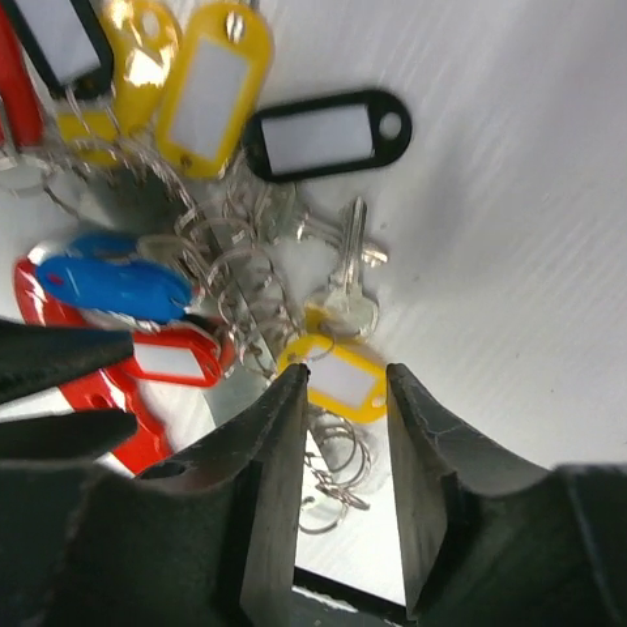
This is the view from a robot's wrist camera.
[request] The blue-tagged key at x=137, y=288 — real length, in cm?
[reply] 4.7 centimeters
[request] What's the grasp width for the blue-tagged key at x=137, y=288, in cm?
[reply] 1.6 centimeters
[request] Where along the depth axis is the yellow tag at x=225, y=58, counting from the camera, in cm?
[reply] 13.6 centimeters
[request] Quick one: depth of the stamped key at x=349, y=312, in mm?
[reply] 173 millimeters
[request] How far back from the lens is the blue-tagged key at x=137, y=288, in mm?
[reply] 155 millimeters
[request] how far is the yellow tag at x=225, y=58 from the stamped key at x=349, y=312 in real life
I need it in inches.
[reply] 3.3 inches
